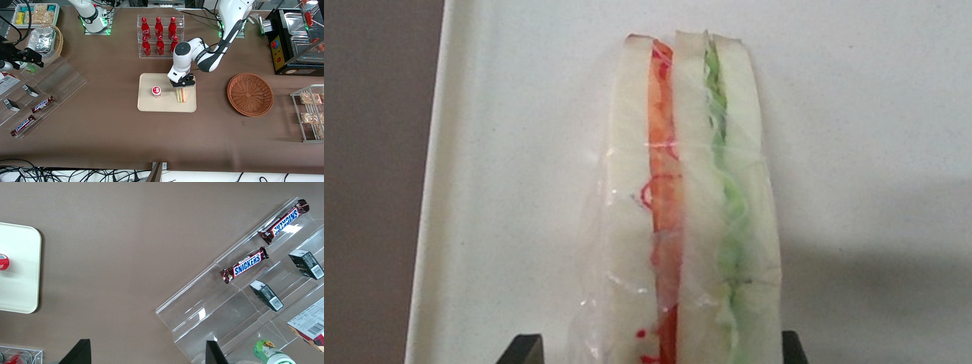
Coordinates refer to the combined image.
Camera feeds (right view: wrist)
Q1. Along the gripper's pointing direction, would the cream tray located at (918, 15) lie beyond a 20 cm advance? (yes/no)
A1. no

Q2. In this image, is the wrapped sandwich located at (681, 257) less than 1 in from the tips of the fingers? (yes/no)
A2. no

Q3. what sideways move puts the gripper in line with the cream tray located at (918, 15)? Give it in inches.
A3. 3.9 in right

